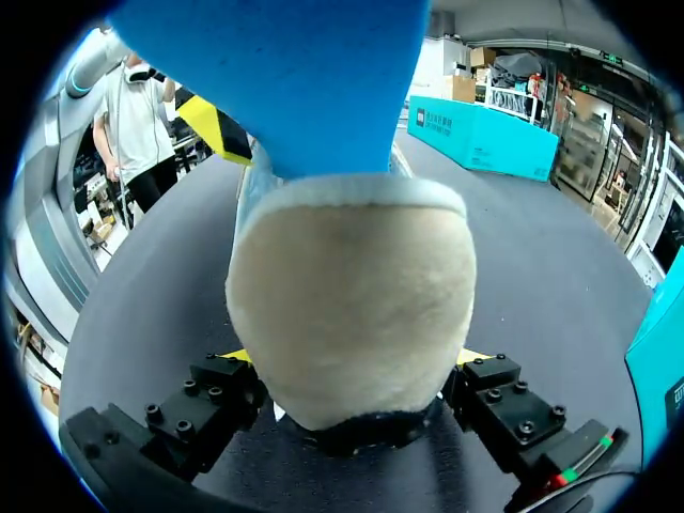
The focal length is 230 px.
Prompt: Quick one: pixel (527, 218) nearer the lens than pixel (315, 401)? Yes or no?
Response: no

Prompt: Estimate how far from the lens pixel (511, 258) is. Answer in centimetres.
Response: 19.5 centimetres

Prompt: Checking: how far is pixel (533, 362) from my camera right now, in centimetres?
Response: 11.3 centimetres

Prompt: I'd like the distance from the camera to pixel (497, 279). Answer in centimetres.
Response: 17.4 centimetres

